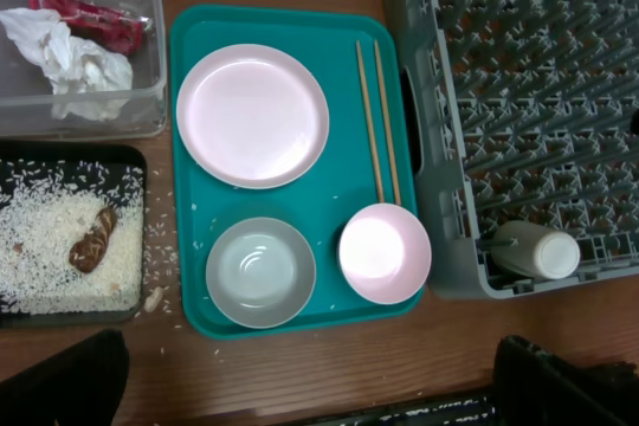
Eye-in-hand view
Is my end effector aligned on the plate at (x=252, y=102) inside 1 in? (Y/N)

N

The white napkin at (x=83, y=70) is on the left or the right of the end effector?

left

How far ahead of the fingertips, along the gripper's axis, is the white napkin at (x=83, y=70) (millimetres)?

approximately 371 mm

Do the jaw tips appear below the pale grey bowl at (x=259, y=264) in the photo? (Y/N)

Y

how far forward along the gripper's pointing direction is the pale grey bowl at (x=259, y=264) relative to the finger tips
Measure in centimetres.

approximately 31.1 cm

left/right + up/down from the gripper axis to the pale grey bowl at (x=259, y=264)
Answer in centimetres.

6.2 cm left, 18.1 cm down

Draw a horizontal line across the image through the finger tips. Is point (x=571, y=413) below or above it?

below

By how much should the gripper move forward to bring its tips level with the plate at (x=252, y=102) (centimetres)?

approximately 42.9 cm

